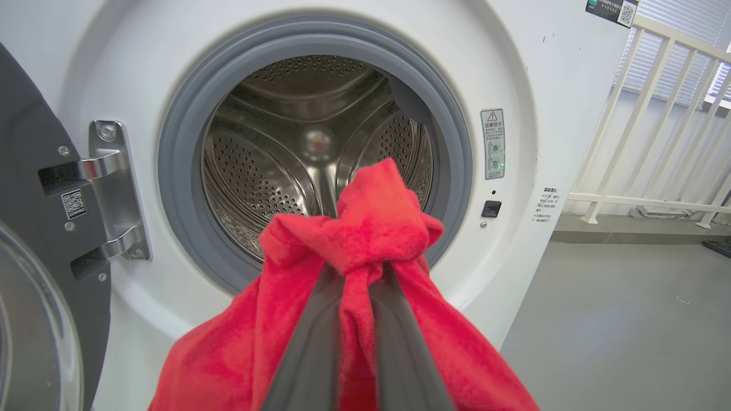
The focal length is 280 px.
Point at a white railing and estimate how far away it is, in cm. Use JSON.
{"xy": [678, 181], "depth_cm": 137.3}
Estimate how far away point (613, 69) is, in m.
0.269
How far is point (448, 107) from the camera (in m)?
0.270
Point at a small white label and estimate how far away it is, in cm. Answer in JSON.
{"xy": [493, 124], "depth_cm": 28.8}
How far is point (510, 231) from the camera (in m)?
0.337
